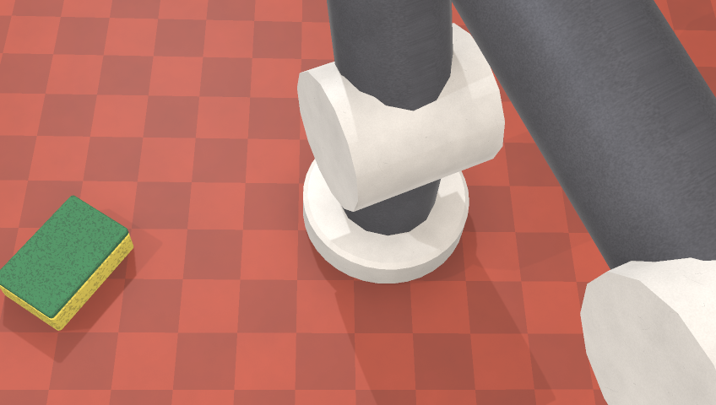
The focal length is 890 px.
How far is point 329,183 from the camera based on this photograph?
2.245ft

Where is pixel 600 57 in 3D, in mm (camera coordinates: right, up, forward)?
(110, 65, 401)

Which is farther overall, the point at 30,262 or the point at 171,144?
the point at 171,144

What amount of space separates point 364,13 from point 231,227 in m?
0.278

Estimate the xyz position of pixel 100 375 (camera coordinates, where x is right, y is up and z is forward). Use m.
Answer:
(-0.203, -0.136, 0.701)

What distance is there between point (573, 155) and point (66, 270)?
0.452m

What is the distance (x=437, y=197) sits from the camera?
2.490 feet

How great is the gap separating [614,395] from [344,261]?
327mm

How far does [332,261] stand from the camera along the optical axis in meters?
0.750

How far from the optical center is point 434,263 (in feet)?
2.443

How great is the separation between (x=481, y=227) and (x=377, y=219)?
0.379 feet

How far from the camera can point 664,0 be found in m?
0.937

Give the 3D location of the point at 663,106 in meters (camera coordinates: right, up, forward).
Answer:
(0.136, 0.043, 0.395)

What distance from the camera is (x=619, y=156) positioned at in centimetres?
40.0

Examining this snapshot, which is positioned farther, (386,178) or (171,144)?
(171,144)

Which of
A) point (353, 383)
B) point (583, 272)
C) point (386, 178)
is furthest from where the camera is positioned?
point (583, 272)

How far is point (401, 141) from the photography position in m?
0.611

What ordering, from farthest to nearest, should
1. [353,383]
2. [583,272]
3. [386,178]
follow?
1. [583,272]
2. [353,383]
3. [386,178]

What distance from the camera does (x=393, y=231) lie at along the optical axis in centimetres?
73.4

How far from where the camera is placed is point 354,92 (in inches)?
23.90

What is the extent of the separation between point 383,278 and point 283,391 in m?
0.124

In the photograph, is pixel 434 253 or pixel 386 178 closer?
pixel 386 178

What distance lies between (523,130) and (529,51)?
43.4cm
